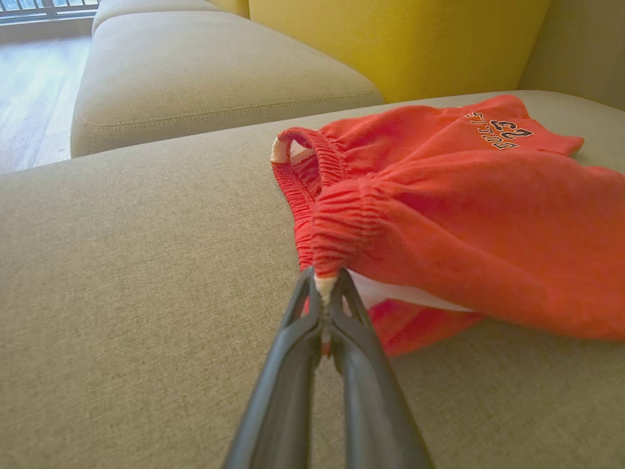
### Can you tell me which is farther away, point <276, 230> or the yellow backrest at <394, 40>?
The yellow backrest at <394, 40> is more distant.

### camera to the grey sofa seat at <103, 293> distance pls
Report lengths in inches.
Somewhere near 6.6 in.

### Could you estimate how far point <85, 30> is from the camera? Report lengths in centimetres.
I'd say 285.7 cm.

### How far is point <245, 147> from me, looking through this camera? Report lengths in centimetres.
Around 30.6 cm.

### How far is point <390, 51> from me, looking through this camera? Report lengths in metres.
The depth is 0.651 m.

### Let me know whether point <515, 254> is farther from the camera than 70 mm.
yes

